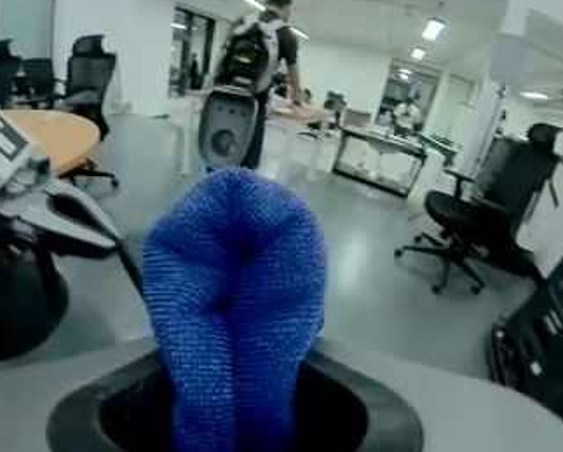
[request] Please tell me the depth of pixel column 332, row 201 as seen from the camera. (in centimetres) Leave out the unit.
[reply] 252
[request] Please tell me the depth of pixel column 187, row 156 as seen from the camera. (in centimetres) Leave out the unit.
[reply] 221
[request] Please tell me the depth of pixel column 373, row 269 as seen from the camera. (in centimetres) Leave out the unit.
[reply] 174
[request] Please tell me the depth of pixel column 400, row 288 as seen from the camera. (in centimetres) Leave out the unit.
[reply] 162
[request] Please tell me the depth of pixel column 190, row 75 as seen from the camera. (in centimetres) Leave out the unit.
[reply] 574
